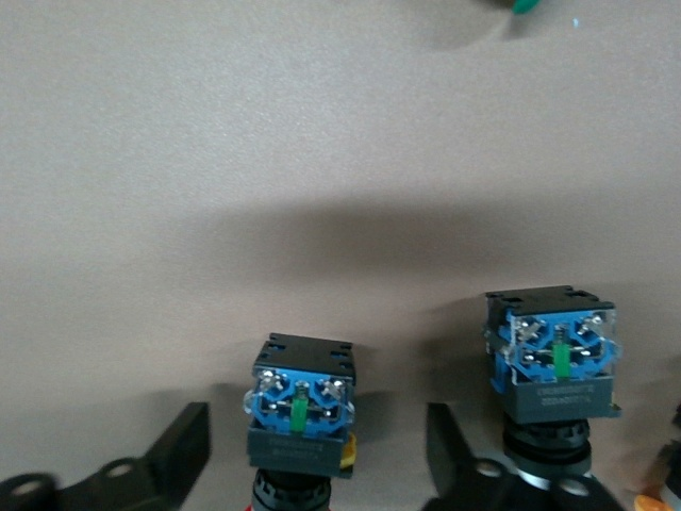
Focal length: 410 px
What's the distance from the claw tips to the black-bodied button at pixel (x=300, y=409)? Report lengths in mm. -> It's 30 millimetres.
